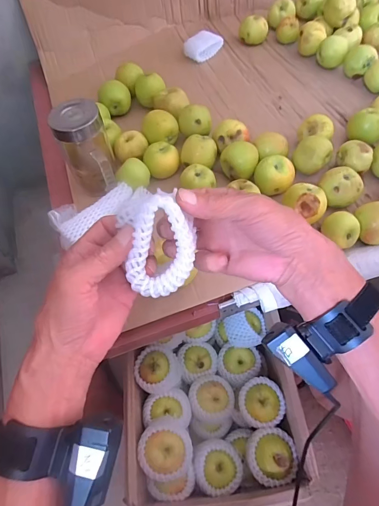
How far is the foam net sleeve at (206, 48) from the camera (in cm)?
75.5
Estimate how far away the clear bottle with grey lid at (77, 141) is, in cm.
51.9
